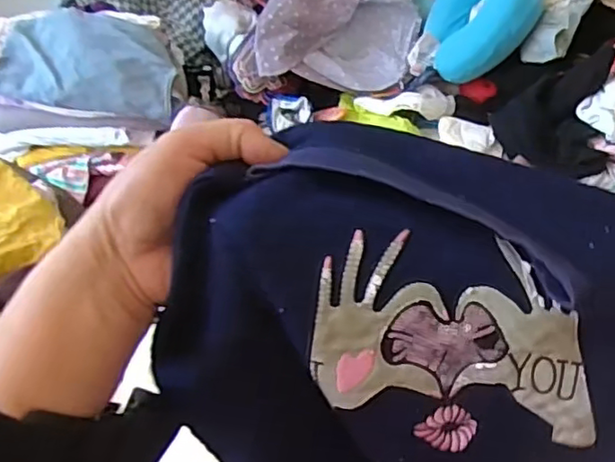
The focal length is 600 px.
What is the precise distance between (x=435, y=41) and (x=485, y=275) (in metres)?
1.05

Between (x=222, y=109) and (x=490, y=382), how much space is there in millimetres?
1120

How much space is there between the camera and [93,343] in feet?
1.05

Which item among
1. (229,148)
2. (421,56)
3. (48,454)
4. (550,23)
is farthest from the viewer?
(421,56)

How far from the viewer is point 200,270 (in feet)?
1.07

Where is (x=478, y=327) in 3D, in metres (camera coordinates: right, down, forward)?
(0.094, 0.053, 0.316)

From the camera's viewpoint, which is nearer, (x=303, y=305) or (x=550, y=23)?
(x=303, y=305)

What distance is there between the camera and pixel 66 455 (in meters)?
0.30

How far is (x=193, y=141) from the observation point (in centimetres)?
32.7

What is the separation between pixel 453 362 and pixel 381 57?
107.0cm

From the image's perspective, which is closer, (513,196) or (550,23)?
(513,196)

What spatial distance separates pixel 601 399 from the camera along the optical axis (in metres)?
0.31

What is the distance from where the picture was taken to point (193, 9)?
1416mm

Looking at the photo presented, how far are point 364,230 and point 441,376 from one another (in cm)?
9.6

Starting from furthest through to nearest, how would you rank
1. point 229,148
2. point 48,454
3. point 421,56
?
point 421,56, point 229,148, point 48,454

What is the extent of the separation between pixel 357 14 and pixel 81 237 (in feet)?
3.73

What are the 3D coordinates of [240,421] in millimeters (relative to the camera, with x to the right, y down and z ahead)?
(-38, 118, 391)

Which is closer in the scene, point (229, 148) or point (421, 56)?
point (229, 148)

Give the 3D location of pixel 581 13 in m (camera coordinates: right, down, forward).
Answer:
(0.523, -0.419, 1.076)

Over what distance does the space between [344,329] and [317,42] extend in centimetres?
100.1

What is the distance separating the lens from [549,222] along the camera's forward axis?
29.2 centimetres

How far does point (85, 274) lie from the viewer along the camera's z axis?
0.32m

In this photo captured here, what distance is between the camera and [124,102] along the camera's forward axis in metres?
1.16
